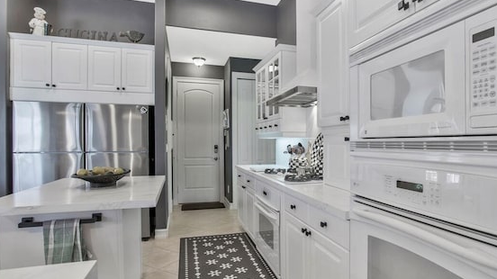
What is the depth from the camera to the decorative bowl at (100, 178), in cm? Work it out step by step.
Edges: (71, 176), (129, 173)
Real span across the line of sight: about 38.1 cm
Span in pixels = sqrt((129 - 71)^2 + (176 - 173)^2) = 58 px
Focal length: about 290 px
Depth = focal length * real span / span in pixels = 290 * 38.1 / 58 = 190.5 cm
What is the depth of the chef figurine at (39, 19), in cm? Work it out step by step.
Edges: (38, 6), (38, 35)
Real span across the line of sight: about 32.6 cm
Span in pixels = 35 - 6 = 29 px
Depth = focal length * real span / span in pixels = 290 * 32.6 / 29 = 326.0 cm
